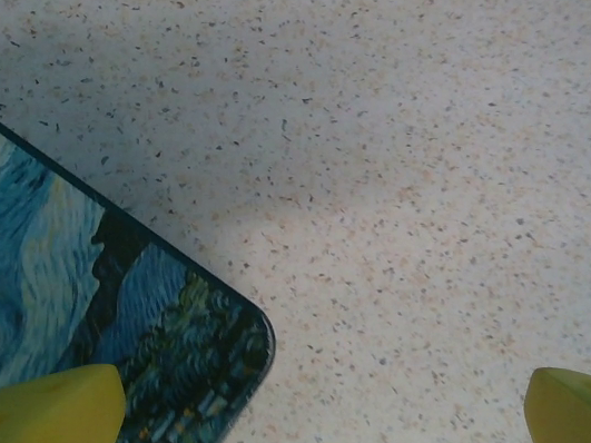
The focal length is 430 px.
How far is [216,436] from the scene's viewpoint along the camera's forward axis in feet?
0.39

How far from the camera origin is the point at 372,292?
0.691 feet

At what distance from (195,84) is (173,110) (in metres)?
0.02

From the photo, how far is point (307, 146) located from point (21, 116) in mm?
132

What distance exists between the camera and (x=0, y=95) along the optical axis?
7.94 inches

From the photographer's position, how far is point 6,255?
0.12 metres

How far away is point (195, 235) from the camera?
0.665 ft

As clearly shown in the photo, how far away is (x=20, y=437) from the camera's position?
65 millimetres

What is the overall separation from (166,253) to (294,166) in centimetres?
10.6

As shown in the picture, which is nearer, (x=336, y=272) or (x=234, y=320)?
(x=234, y=320)

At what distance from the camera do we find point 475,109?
0.800 ft

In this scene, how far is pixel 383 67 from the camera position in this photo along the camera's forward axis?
0.785 ft

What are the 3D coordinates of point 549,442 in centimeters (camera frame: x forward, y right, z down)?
(8.2, 5.0, 4.4)

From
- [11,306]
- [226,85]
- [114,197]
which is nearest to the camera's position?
[11,306]

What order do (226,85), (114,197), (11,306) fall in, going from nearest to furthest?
(11,306), (114,197), (226,85)

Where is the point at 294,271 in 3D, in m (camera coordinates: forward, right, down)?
(0.207, 0.000, 0.024)

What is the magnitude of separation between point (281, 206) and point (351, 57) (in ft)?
0.31

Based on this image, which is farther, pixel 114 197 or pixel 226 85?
pixel 226 85

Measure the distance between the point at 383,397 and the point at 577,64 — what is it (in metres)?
0.24

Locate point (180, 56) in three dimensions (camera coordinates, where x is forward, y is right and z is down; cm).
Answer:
(22.1, -5.7, -8.3)

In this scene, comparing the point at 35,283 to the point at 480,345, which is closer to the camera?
the point at 35,283

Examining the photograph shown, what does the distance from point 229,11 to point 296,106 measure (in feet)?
0.20

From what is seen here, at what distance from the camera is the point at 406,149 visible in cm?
23.1
